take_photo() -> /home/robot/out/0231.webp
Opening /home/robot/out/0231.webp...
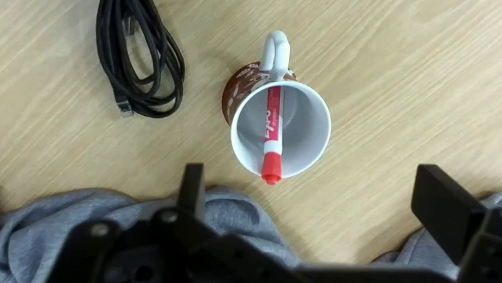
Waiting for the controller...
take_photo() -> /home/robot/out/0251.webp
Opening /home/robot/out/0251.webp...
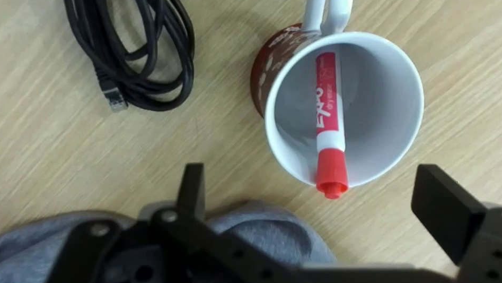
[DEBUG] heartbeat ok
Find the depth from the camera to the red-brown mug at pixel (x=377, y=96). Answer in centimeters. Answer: 27.5 centimetres
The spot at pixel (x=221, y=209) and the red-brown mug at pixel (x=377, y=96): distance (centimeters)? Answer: 15.8 centimetres
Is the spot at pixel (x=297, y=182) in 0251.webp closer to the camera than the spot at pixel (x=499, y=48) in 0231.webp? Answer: yes
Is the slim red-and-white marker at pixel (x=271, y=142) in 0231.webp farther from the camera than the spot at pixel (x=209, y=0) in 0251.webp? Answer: yes
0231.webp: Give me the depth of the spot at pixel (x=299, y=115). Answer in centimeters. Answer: 41.8 centimetres
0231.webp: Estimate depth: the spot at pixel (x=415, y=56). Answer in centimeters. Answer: 43.8 centimetres
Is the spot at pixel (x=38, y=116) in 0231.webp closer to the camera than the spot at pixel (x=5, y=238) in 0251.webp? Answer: no
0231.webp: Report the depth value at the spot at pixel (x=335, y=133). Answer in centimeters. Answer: 46.1 centimetres
